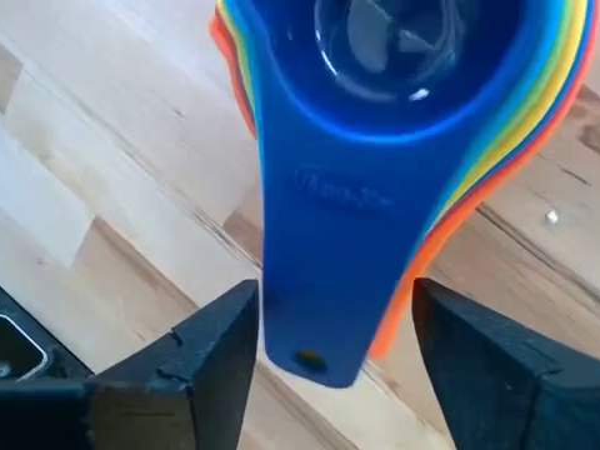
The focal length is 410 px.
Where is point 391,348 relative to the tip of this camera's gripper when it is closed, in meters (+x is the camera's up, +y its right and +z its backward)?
(-0.036, 0.030, -0.071)

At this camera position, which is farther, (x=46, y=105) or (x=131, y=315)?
(x=131, y=315)

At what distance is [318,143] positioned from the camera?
8.3 cm

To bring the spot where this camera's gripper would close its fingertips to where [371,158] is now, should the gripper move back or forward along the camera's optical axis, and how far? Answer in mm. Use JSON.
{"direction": "back", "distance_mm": 27}

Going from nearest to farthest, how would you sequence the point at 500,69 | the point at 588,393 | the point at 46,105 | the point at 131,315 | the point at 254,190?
1. the point at 588,393
2. the point at 500,69
3. the point at 254,190
4. the point at 46,105
5. the point at 131,315

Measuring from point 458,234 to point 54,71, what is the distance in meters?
0.20

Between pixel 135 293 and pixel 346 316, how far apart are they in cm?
15.1

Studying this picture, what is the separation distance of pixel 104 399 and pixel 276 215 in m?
0.06

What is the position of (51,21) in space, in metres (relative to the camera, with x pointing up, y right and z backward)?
(0.093, -0.113, -0.184)

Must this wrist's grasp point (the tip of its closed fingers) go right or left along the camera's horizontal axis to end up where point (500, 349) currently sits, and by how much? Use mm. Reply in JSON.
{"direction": "right", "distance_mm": 22}

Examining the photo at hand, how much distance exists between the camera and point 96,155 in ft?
0.65

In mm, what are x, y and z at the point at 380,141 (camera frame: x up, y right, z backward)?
(16, 16, -80)

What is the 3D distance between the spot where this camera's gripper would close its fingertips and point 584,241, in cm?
9.8

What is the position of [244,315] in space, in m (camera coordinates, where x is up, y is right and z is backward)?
(-0.019, -0.011, -0.083)

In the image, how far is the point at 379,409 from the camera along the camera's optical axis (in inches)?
7.52

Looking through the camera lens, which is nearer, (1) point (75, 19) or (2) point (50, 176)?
(1) point (75, 19)

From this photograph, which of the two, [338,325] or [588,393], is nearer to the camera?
[588,393]

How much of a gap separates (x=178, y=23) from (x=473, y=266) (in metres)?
0.15

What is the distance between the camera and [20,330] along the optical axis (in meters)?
0.23

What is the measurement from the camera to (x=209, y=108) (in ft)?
0.57

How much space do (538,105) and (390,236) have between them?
0.128 feet

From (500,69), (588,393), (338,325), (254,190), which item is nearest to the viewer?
(588,393)

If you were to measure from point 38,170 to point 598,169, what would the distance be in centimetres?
25.2

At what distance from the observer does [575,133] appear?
135mm

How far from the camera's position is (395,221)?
3.43 inches

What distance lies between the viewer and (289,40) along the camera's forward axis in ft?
0.26

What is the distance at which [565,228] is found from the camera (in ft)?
0.47
